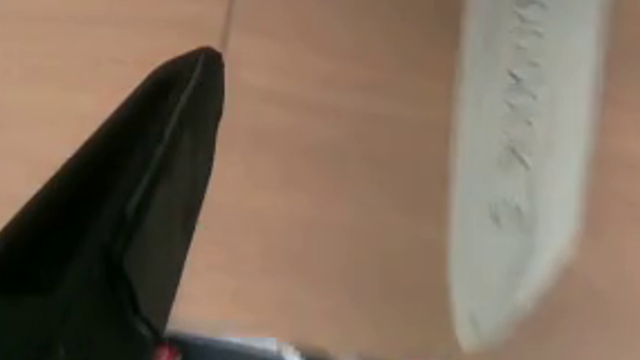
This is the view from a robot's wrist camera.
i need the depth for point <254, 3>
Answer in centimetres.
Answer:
24.0
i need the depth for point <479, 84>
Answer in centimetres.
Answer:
22.1
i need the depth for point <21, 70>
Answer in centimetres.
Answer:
25.5
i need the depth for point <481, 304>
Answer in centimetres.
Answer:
22.2
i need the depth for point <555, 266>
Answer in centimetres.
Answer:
21.8
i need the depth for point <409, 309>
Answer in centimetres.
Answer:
23.6
